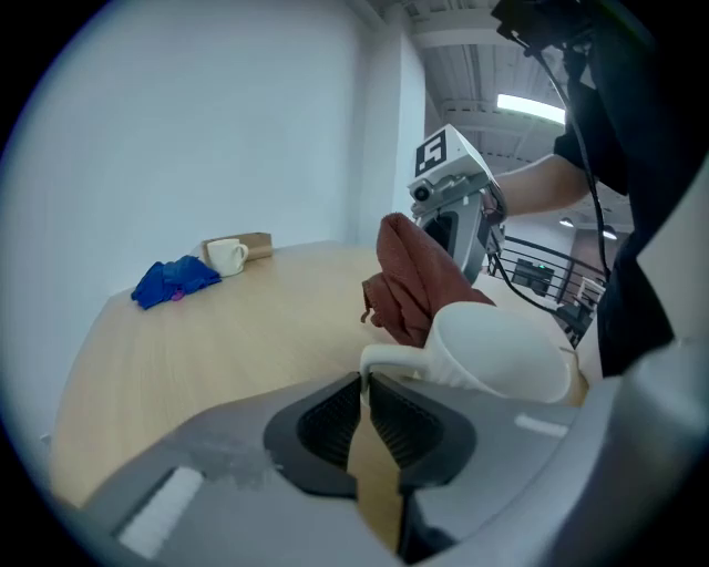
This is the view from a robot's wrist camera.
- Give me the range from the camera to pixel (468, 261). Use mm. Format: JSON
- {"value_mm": 118}
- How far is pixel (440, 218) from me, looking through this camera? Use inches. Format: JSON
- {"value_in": 6.4}
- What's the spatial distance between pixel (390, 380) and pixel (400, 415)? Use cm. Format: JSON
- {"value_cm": 2.2}
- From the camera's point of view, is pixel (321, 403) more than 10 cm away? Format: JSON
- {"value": false}
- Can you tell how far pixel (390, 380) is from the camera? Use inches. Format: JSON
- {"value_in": 3.5}
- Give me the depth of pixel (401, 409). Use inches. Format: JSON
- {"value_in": 2.7}
